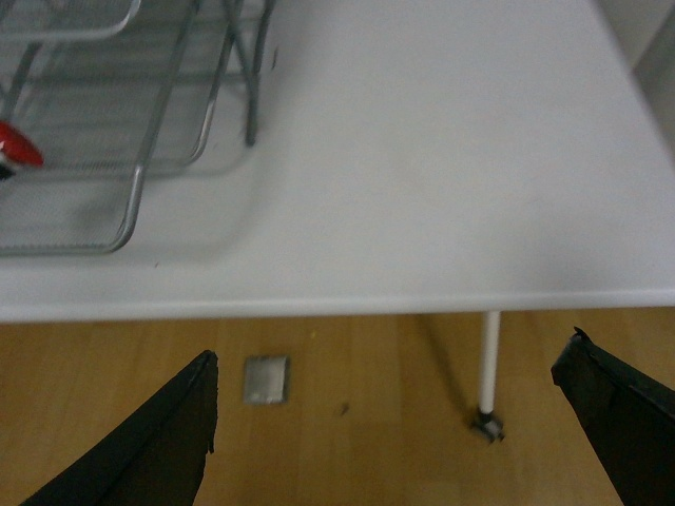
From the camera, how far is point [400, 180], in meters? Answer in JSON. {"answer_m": 0.386}
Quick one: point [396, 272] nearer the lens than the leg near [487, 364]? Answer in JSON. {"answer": true}
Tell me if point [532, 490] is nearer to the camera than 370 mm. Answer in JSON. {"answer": false}
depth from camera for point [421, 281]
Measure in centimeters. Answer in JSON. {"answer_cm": 33.7}
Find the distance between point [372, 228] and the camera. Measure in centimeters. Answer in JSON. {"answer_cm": 36.4}
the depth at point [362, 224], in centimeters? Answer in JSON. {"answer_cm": 36.6}
